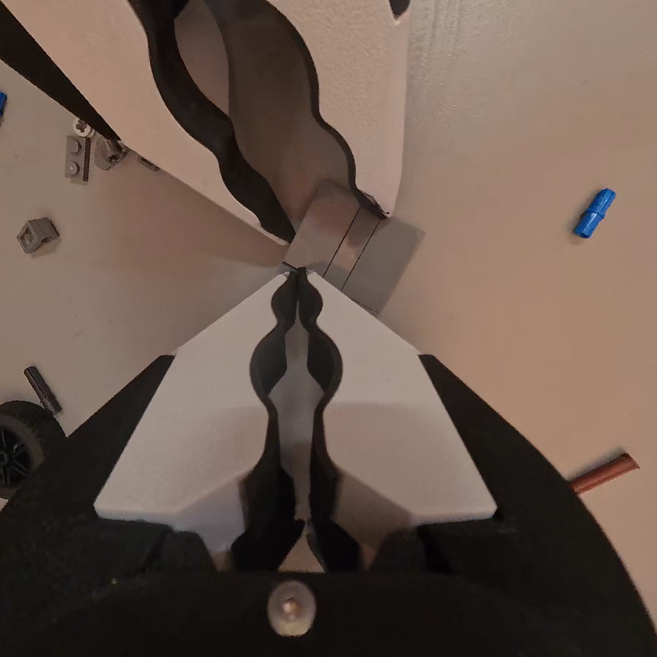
- When you look at this picture and think about how far things are from the camera, which would you say is nearer, the spot at [259, 253] or the spot at [334, 125]?
- Checking the spot at [259, 253] against the spot at [334, 125], the one with less depth is the spot at [334, 125].
- depth of the spot at [578, 98]
(Unit: cm)
- The picture puts the spot at [578, 98] at a depth of 14 cm.
- Say which is more distant from the camera: the spot at [48, 124] or the spot at [396, 416].
- Of the spot at [48, 124] and the spot at [396, 416], the camera is farther from the spot at [48, 124].
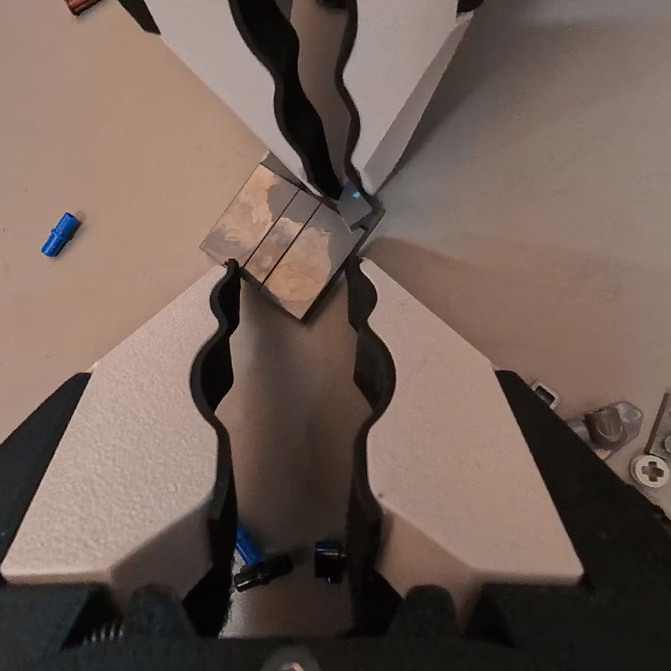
- depth of the spot at [613, 25]
(Unit: cm)
- The picture puts the spot at [613, 25] at a depth of 15 cm.
- Say which is more distant from the camera: the spot at [519, 417] or the spot at [630, 149].
- Of the spot at [519, 417] and the spot at [630, 149], the camera is farther from the spot at [630, 149].
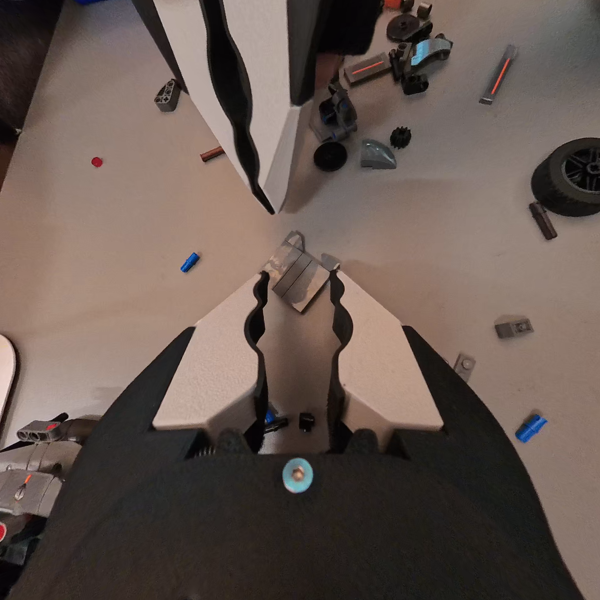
- depth of the spot at [44, 296]
(Unit: cm)
- The picture puts the spot at [44, 296] at a depth of 20 cm.
- Say which is more distant from the camera: the spot at [316, 115] or the spot at [597, 339].
- Of the spot at [316, 115] and the spot at [597, 339], the camera is farther from the spot at [316, 115].
